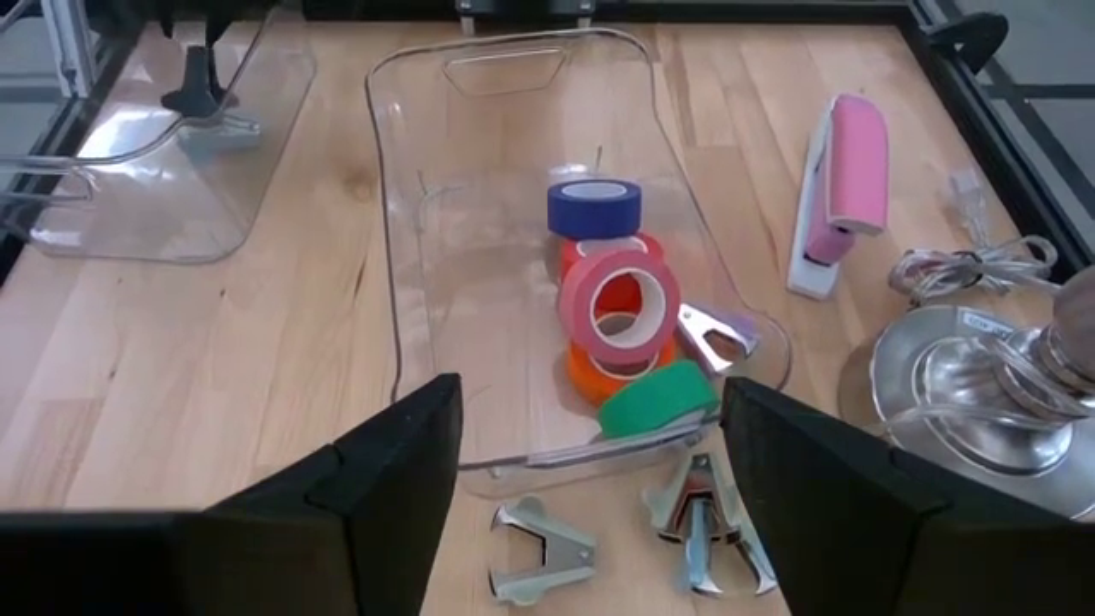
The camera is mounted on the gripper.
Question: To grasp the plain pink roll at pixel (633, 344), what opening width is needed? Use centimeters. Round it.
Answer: 6 cm

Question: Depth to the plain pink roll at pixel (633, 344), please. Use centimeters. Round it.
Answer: 29 cm

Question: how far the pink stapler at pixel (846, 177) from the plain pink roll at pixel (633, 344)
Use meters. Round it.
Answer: 0.17 m

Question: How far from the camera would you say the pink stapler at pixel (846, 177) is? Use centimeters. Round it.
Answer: 34 cm

